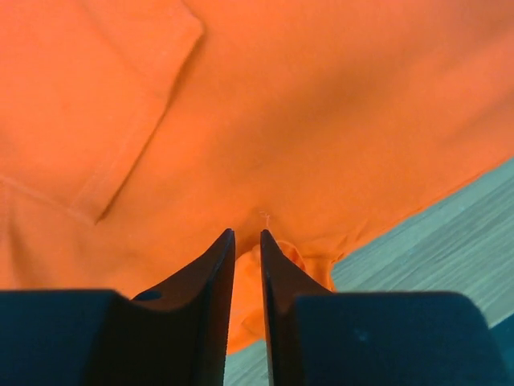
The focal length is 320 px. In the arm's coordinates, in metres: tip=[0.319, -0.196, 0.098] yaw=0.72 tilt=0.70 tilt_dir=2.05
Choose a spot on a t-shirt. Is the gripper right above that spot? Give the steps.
T-shirt: at (165, 124)
Spot straight below the gripper: (229, 196)
Gap right in the picture ≈ -0.042 m
Gap up in the picture ≈ 0.051 m
Picture right, in the arm's axes = (cos(yaw), sin(yaw)) = (cos(0.72), sin(0.72)) = (0.752, 0.659)
Picture up, in the arm's axes = (-sin(yaw), cos(yaw)) = (-0.659, 0.752)
Move = gap right × picture right + gap up × picture up = -0.042 × (0.752, 0.659) + 0.051 × (-0.659, 0.752) = (-0.065, 0.011) m
New position = tip + move = (0.319, -0.196) + (-0.065, 0.011) = (0.254, -0.185) m
Distance to move = √((-0.065)² + 0.011²) = 0.066 m
Lined up (within 0.02 m)? 0.066 ≥ 0.02, so no
